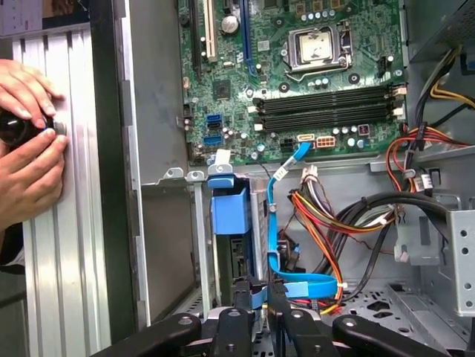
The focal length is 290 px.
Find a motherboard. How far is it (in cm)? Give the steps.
Position in the image: (283, 74)
Endpoints: (183, 82), (405, 79)
Span in the image = √((405 - 183)² + (82 - 79)²) = 222 px
True span ≈ 25.1 cm
Distance = focal length × true span / span in the image = 290 × 25.1 / 222 = 32.8 cm
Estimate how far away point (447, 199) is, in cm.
24.0
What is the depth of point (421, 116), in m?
0.300
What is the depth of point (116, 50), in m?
0.203
